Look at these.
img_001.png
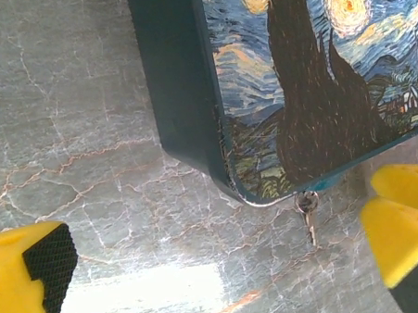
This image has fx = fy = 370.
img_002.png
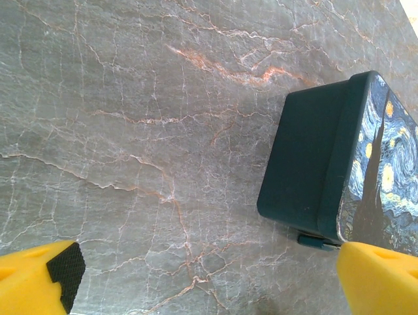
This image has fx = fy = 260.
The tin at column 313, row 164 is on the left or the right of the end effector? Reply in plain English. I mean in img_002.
Confirmed: right.
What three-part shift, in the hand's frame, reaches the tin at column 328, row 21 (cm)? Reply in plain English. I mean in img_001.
Looks like 2.6cm to the right, 4.2cm up and 6.1cm forward.
